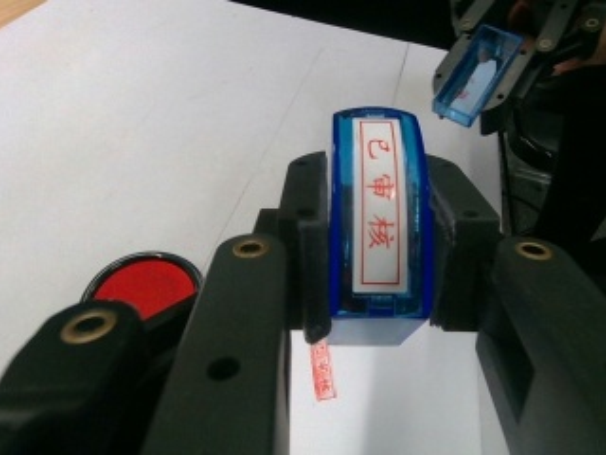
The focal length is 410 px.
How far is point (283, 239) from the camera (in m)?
0.088
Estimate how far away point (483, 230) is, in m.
0.085
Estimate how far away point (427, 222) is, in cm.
9.8
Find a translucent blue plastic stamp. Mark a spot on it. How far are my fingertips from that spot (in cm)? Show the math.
Where the fingertips would meet: at (358, 209), depth ≈ 10.8 cm
Translucent blue plastic stamp: at (466, 90), depth ≈ 20.8 cm
Forward = object depth - fingertip depth = 20.8 - 10.8 = 10.0 cm
Right of the fingertips ≈ 5.9 cm
Down from the fingertips ≈ -6.5 cm
Total distance = √(forward² + right² + down²) = √(10.0² + 5.9² + (-6.5)²) = 13.3 cm
